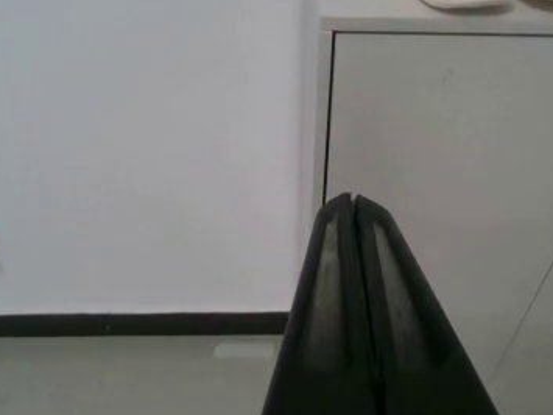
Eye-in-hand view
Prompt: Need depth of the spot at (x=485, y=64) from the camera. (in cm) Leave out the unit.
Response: 31.5

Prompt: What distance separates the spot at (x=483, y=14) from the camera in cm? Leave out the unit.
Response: 29.9

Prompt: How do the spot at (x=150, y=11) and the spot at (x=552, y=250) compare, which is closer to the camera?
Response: spot at (x=552, y=250)

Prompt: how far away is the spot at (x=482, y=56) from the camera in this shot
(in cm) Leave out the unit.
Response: 31.2

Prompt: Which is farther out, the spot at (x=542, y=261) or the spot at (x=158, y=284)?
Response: spot at (x=158, y=284)

